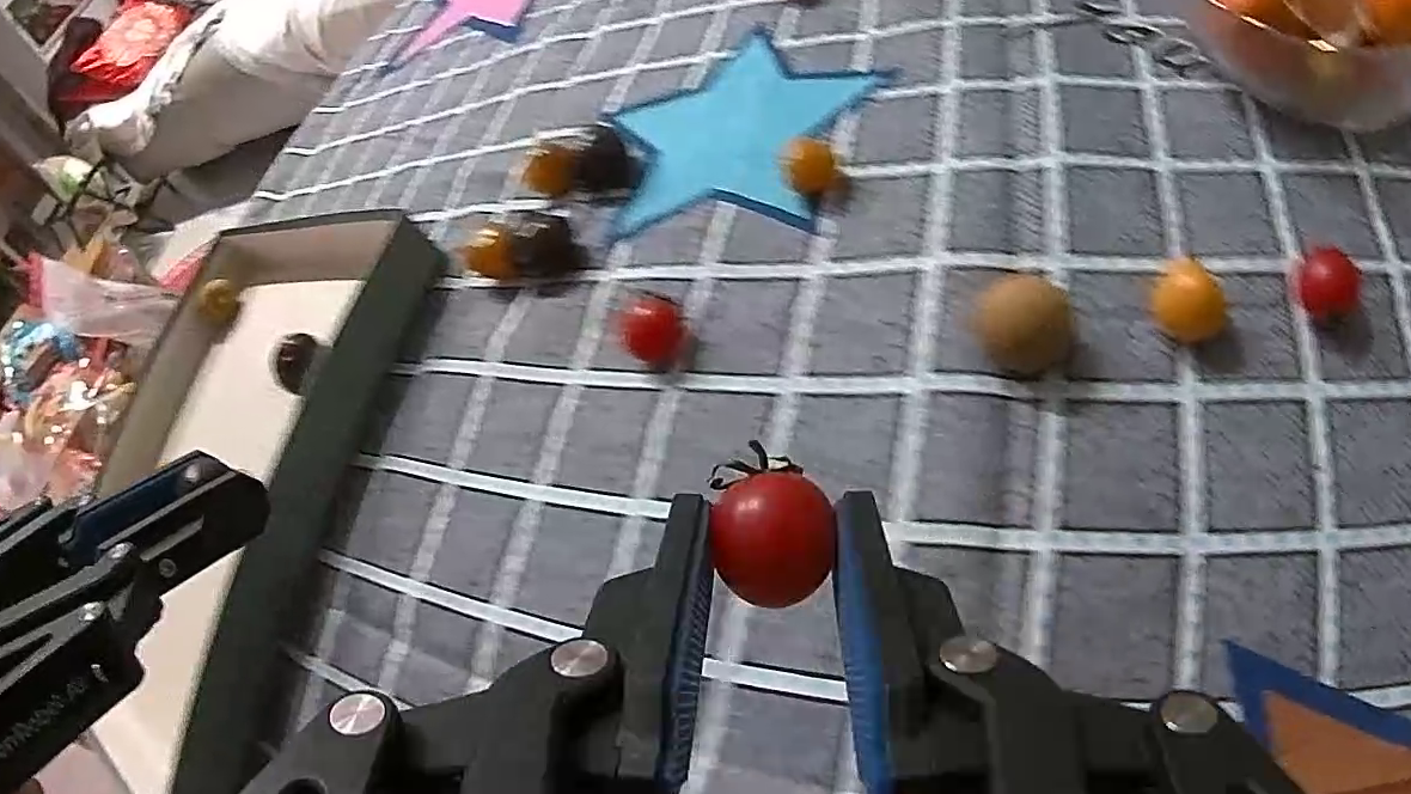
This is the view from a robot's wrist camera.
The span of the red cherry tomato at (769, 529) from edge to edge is 1.9 cm.
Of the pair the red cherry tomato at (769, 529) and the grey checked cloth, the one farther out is the grey checked cloth.
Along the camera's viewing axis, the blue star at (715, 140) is 29.4 cm out.
